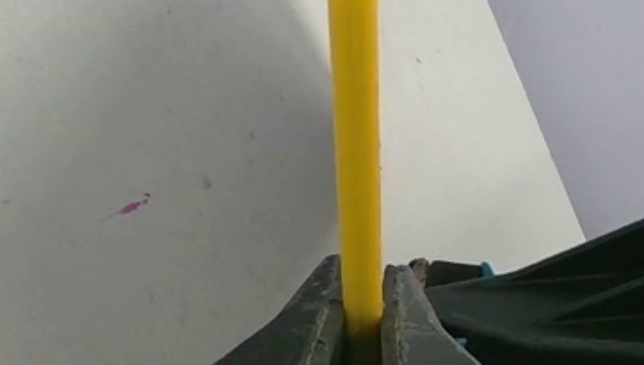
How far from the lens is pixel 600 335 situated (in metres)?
0.16

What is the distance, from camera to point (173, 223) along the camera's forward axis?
0.29m

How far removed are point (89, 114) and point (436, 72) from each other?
1.072 ft

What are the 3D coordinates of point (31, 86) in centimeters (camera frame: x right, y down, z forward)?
(-9.6, -3.2, 26.6)

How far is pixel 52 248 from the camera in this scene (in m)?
0.25

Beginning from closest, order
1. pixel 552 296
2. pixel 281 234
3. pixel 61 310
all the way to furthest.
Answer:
pixel 552 296 → pixel 61 310 → pixel 281 234

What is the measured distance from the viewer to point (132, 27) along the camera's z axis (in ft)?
1.03

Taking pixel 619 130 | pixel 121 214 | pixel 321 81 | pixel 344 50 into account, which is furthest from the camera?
pixel 619 130

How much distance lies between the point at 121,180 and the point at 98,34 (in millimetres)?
59

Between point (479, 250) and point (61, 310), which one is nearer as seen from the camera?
point (61, 310)

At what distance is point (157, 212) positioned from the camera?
29.1 centimetres

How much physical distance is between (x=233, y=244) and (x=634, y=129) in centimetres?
53.0

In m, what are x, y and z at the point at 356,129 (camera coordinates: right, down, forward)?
(0.005, -0.007, 0.100)

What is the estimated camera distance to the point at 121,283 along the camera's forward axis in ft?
0.88

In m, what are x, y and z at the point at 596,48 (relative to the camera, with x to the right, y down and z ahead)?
(0.265, -0.128, 0.719)

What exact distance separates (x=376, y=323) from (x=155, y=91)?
8.58 inches

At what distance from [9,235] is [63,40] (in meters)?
0.08

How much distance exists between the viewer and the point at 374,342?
118 mm

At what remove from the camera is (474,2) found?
0.69 m

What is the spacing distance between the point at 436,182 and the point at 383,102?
65mm

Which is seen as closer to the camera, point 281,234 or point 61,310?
point 61,310

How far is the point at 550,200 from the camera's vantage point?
0.68m

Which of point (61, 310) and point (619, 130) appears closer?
point (61, 310)
